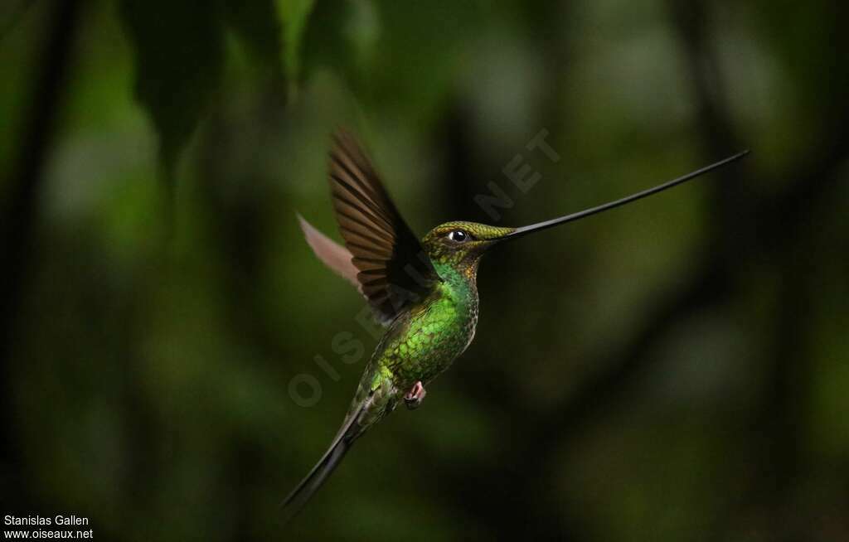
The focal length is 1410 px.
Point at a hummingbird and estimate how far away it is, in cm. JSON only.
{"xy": [408, 289], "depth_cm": 52.7}
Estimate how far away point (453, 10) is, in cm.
59.4
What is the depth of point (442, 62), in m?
0.596
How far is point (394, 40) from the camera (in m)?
0.594
